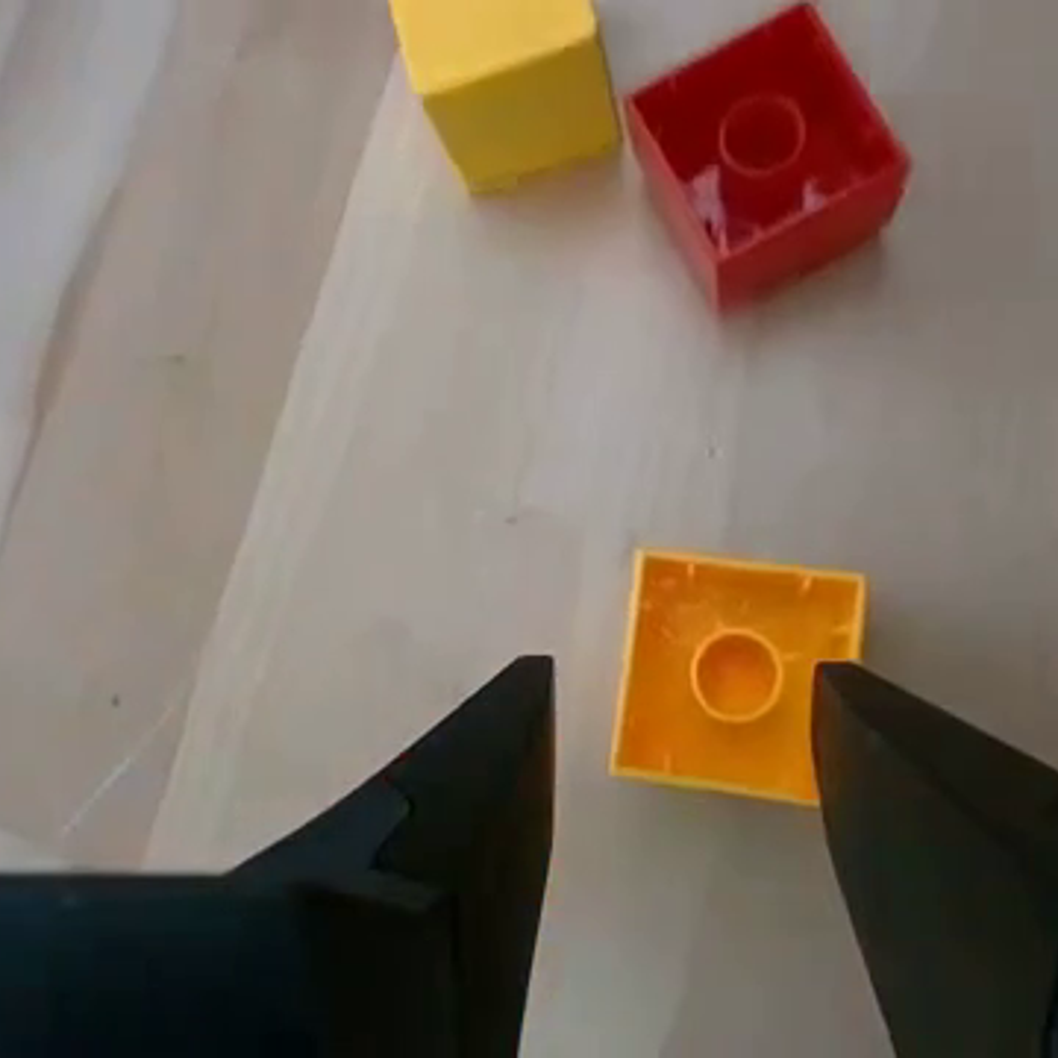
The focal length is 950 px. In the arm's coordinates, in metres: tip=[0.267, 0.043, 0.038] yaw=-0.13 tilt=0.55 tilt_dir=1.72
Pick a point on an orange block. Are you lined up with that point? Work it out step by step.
Orange block: at (736, 621)
Where the gripper would land: (676, 706)
Gap right in the image ≈ 0.008 m
Gap up in the image ≈ 0.012 m
Image right, in the arm's axes = (cos(yaw), sin(yaw)) = (cos(-0.13), sin(-0.13)) = (0.992, -0.130)
Image up, in the arm's axes = (-sin(yaw), cos(yaw)) = (0.130, 0.992)
Move = gap right × image right + gap up × image up = 0.008 × (0.992, -0.130) + 0.012 × (0.130, 0.992) = (0.009, 0.011) m
New position = tip + move = (0.267, 0.043) + (0.009, 0.011) = (0.276, 0.054) m
Length of the move = √(0.009² + 0.011²) = 0.014 m
Lined up (within 0.02 m)? 0.014 < 0.02, so yes
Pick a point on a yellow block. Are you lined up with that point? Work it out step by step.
Yellow block: at (501, 57)
Where the gripper would land: (676, 706)
Gap right in the image ≈ -0.022 m
Gap up in the image ≈ 0.095 m
Image right, in the arm's axes = (cos(yaw), sin(yaw)) = (cos(-0.13), sin(-0.13)) = (0.992, -0.130)
Image up, in the arm's axes = (-sin(yaw), cos(yaw)) = (0.130, 0.992)
Move = gap right × image right + gap up × image up = -0.022 × (0.992, -0.130) + 0.095 × (0.130, 0.992) = (-0.009, 0.097) m
New position = tip + move = (0.267, 0.043) + (-0.009, 0.097) = (0.258, 0.140) m
Length of the move = √((-0.009)² + 0.097²) = 0.097 m
Lined up (within 0.02 m)? 0.097 ≥ 0.02, so no
